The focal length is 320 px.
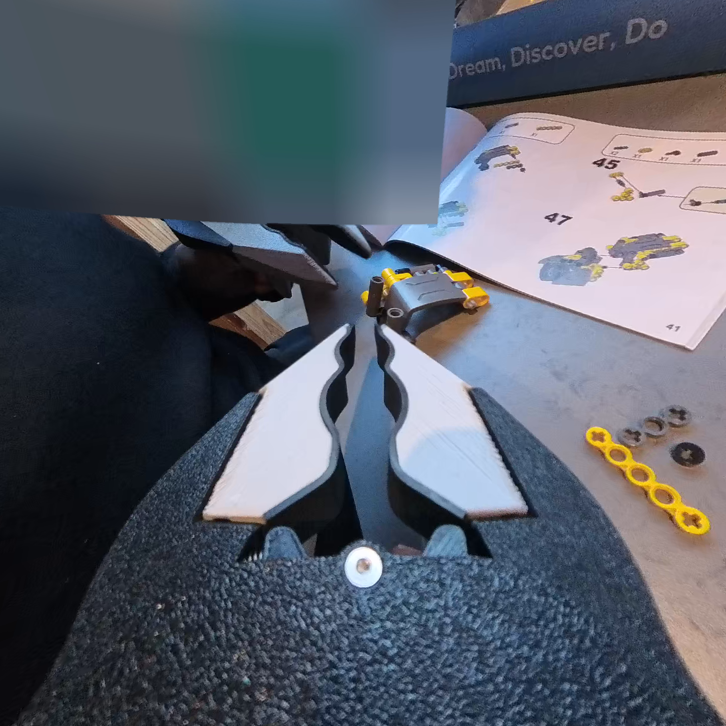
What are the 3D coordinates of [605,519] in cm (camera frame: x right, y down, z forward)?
(4.8, 3.1, 6.3)

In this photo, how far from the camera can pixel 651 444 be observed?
4.48 inches

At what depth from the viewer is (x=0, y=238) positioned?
155 millimetres

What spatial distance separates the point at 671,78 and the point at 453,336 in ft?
0.711

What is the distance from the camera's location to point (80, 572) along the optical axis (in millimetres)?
135

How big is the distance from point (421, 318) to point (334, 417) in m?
0.106

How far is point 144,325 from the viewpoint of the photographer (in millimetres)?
199

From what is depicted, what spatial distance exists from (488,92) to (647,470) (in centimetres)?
30.8

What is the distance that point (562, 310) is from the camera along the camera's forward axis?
153mm

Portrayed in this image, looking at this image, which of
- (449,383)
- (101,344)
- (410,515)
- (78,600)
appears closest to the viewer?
(410,515)

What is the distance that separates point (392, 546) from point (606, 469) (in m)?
0.087

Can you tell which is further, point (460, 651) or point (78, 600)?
point (78, 600)

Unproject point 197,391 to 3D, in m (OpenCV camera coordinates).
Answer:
(-0.104, 0.018, 0.206)

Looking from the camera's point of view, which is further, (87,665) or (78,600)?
(78,600)

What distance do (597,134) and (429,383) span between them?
211mm

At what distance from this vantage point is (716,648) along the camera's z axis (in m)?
0.086

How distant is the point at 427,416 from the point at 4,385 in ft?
0.548

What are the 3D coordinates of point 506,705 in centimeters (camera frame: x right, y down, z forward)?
(1.7, 4.1, 3.9)

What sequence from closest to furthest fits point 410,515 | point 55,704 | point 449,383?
point 55,704 < point 410,515 < point 449,383

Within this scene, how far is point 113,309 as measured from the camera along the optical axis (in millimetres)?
185

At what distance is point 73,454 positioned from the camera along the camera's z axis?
0.142m

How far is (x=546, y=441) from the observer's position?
12.9cm

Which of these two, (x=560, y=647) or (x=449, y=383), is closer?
(x=560, y=647)
